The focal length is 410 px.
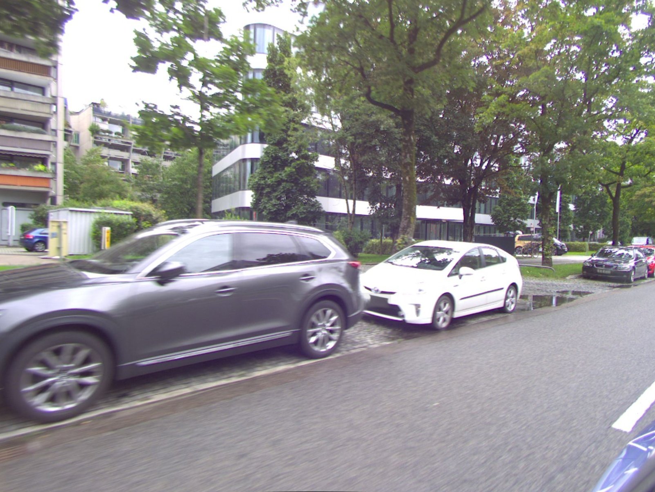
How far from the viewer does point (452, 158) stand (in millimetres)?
19302

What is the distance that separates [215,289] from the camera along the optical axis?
13.9 feet

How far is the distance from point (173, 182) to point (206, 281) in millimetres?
41163

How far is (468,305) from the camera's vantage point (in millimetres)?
7769

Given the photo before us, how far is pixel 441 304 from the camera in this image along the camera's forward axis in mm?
7194

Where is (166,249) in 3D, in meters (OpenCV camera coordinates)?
(-1.63, 0.04, 4.07)

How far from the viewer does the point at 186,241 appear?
4.28 meters

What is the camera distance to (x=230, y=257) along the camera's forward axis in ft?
15.0

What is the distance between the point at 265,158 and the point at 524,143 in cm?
1592

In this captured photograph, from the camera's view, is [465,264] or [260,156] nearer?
[465,264]

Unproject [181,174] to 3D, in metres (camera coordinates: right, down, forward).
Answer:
(-15.64, -7.36, 43.02)

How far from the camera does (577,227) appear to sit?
2578 inches

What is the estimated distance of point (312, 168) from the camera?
27185 millimetres

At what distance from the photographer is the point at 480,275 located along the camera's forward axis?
7.98 metres

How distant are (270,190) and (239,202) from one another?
21.3ft

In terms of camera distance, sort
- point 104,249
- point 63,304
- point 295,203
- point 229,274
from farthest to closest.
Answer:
1. point 295,203
2. point 104,249
3. point 229,274
4. point 63,304

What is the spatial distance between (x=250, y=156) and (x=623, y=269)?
73.8 feet

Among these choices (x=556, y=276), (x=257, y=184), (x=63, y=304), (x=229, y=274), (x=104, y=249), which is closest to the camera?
(x=63, y=304)

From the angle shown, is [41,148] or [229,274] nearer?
[229,274]

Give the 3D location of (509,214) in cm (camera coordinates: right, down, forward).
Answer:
(1977, -333, 4489)

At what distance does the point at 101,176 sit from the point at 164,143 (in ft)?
78.6

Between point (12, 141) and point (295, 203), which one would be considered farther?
point (12, 141)

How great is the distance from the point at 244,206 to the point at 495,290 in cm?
2316
